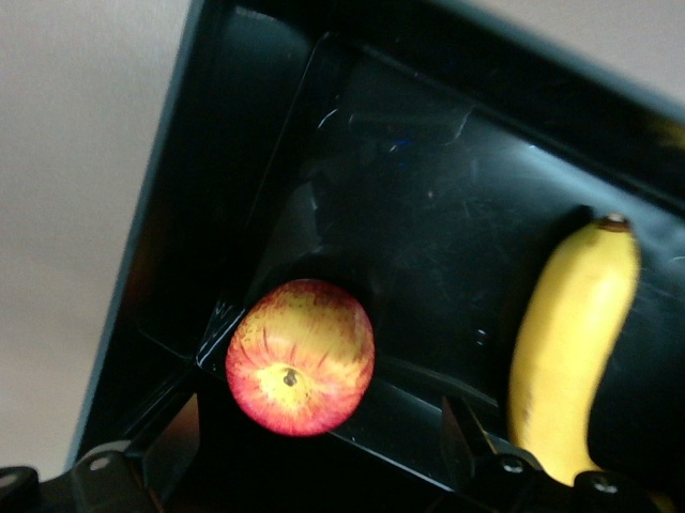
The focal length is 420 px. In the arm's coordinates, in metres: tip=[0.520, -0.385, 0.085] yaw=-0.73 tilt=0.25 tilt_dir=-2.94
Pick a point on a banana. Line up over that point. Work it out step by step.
Banana: pixel (579, 307)
Spot straight below the gripper: (331, 382)
Error right in the picture ≈ 0.111 m
Error up in the picture ≈ 0.031 m
Picture right, in the arm's axes = (cos(yaw), sin(yaw)) = (cos(-0.73), sin(-0.73)) = (0.745, -0.667)
Picture up, in the arm's axes = (-sin(yaw), cos(yaw)) = (0.667, 0.745)
Move = error right × picture right + error up × picture up = 0.111 × (0.745, -0.667) + 0.031 × (0.667, 0.745) = (0.103, -0.051) m
Target = tip + move = (0.520, -0.385) + (0.103, -0.051) = (0.623, -0.436) m
Length of the move = √(0.103² + (-0.051)²) = 0.115 m
Lined up already (within 0.02 m)? 0.115 ≥ 0.02, so no
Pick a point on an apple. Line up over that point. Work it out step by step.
Apple: pixel (301, 355)
Spot straight below the gripper: (331, 382)
Error right in the picture ≈ -0.013 m
Error up in the picture ≈ 0.014 m
Picture right, in the arm's axes = (cos(yaw), sin(yaw)) = (cos(-0.73), sin(-0.73)) = (0.745, -0.667)
Picture up, in the arm's axes = (-sin(yaw), cos(yaw)) = (0.667, 0.745)
Move = error right × picture right + error up × picture up = -0.013 × (0.745, -0.667) + 0.014 × (0.667, 0.745) = (0.000, 0.019) m
Target = tip + move = (0.520, -0.385) + (0.000, 0.019) = (0.520, -0.366) m
Length of the move = √(0.000² + 0.019²) = 0.019 m
Lined up already (within 0.02 m)? 0.019 < 0.02, so yes
